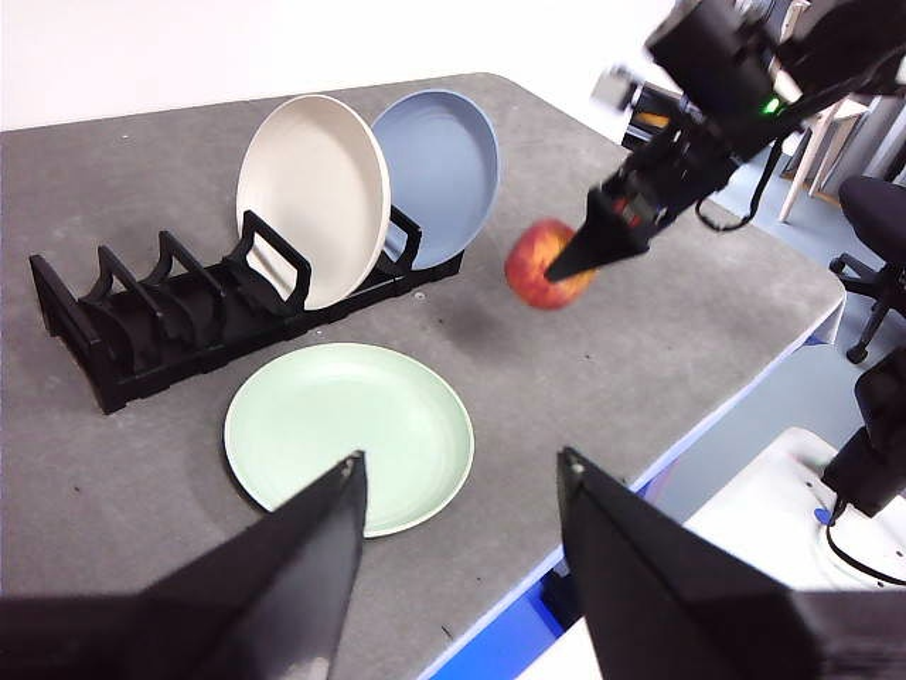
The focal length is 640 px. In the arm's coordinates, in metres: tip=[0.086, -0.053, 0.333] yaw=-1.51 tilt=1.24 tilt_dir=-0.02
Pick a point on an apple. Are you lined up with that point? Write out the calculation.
Apple: pixel (542, 262)
Going straight down, the gripper lands: below the image
Gap right in the image: about 0.111 m
Gap up in the image: about 0.384 m
Image right, in the arm's axes = (cos(yaw), sin(yaw)) = (cos(-1.51), sin(-1.51)) = (0.061, -0.998)
Image up, in the arm's axes = (-sin(yaw), cos(yaw)) = (0.998, 0.061)
Move = gap right * image right + gap up * image up = 0.111 * (0.061, -0.998) + 0.384 * (0.998, 0.061) = (0.390, -0.087) m
New position = tip + move = (0.086, -0.053) + (0.390, -0.087) = (0.476, -0.140) m
Length of the move = sqrt(0.390^2 + (-0.087)^2) = 0.400 m
Lined up (within 0.02 m)? 0.400 >= 0.02, so no
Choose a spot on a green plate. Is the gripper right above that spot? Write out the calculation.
Green plate: pixel (348, 437)
Going straight down, the gripper lands: below the image
Gap right in the image: about -0.029 m
Gap up in the image: about 0.281 m
Image right, in the arm's axes = (cos(yaw), sin(yaw)) = (cos(-1.51), sin(-1.51)) = (0.061, -0.998)
Image up, in the arm's axes = (-sin(yaw), cos(yaw)) = (0.998, 0.061)
Move = gap right * image right + gap up * image up = -0.029 * (0.061, -0.998) + 0.281 * (0.998, 0.061) = (0.279, 0.046) m
New position = tip + move = (0.086, -0.053) + (0.279, 0.046) = (0.365, -0.007) m
Length of the move = sqrt(0.279^2 + 0.046^2) = 0.283 m
Lined up (within 0.02 m)? 0.283 >= 0.02, so no
